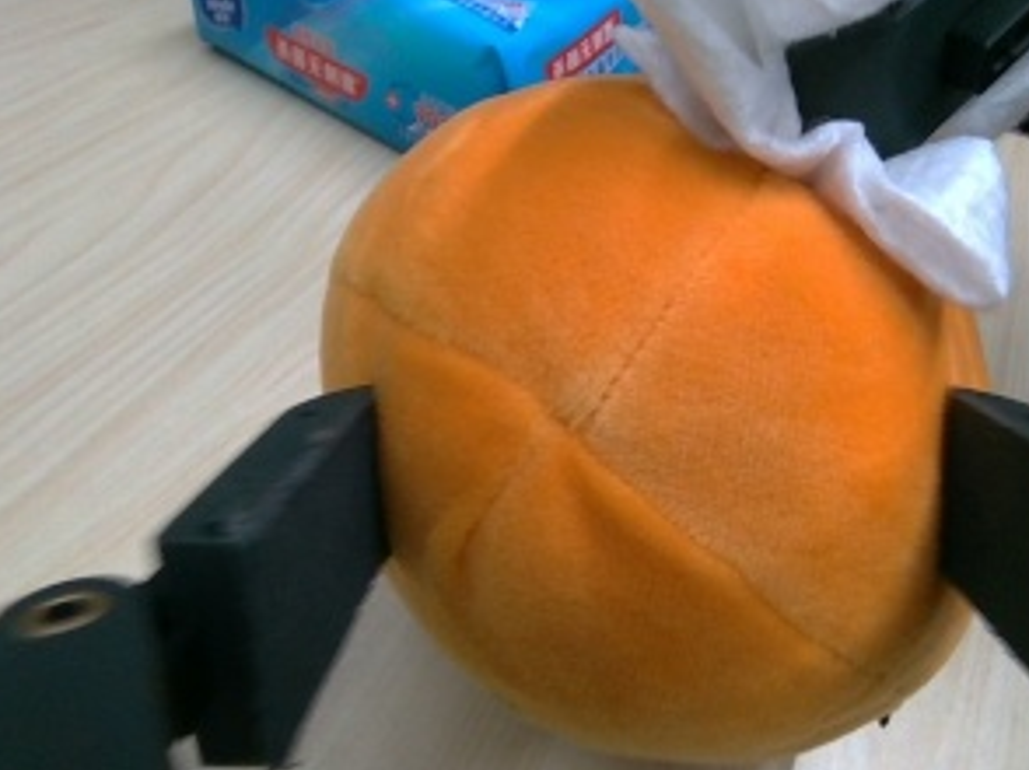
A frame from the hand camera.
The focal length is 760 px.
If I'm looking through this camera, how far away is the orange plush ball?
A) 14.9 cm
B) 2.1 cm
C) 4.0 cm
D) 7.7 cm
Answer: D
To pick up the orange plush ball, how wide is it across?
A) 9.2 cm
B) 5.2 cm
Answer: A
